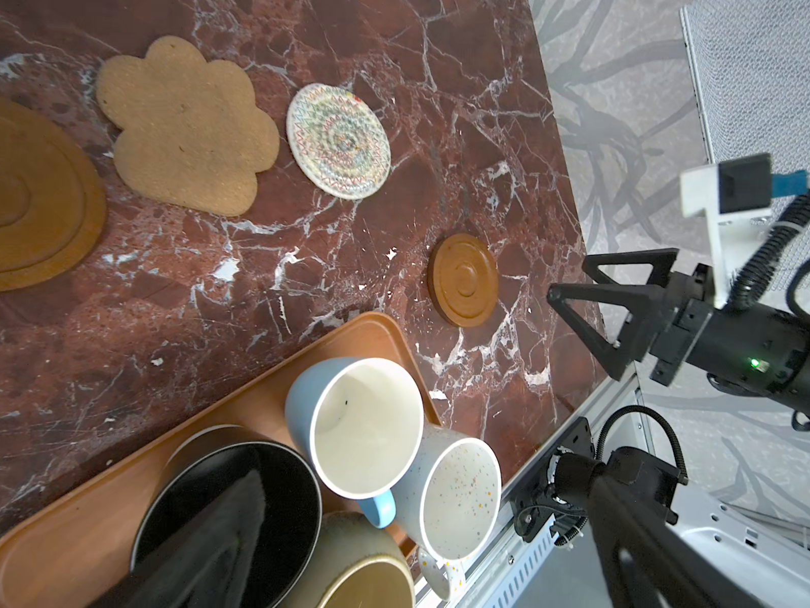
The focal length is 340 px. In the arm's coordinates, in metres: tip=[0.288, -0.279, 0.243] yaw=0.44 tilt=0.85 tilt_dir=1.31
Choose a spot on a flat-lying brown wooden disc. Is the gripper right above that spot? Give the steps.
Flat-lying brown wooden disc: pixel (23, 195)
Spot straight below the gripper: (251, 406)
Offset right in the image ≈ -0.136 m
Offset up in the image ≈ 0.128 m
Image right, in the arm's axes = (cos(yaw), sin(yaw)) = (cos(0.44), sin(0.44)) = (0.905, 0.426)
Image up, in the arm's axes = (-sin(yaw), cos(yaw)) = (-0.426, 0.905)
Move = offset right × image right + offset up × image up = -0.136 × (0.905, 0.426) + 0.128 × (-0.426, 0.905) = (-0.178, 0.058) m
New position = tip + move = (0.288, -0.279) + (-0.178, 0.058) = (0.110, -0.221) m
Length of the move = √((-0.178)² + 0.058²) = 0.187 m
Lined up (within 0.02 m)? 0.187 ≥ 0.02, so no
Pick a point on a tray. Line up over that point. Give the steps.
Tray: pixel (53, 564)
Spot straight below the gripper: (251, 406)
Offset right in the image ≈ -0.104 m
Offset up in the image ≈ -0.078 m
Image right, in the arm's axes = (cos(yaw), sin(yaw)) = (cos(0.44), sin(0.44)) = (0.905, 0.426)
Image up, in the arm's axes = (-sin(yaw), cos(yaw)) = (-0.426, 0.905)
Move = offset right × image right + offset up × image up = -0.104 × (0.905, 0.426) + (-0.078) × (-0.426, 0.905) = (-0.061, -0.115) m
New position = tip + move = (0.288, -0.279) + (-0.061, -0.115) = (0.227, -0.394) m
Length of the move = √((-0.061)² + (-0.115)²) = 0.130 m
Already lined up (within 0.02 m)? 0.130 ≥ 0.02, so no
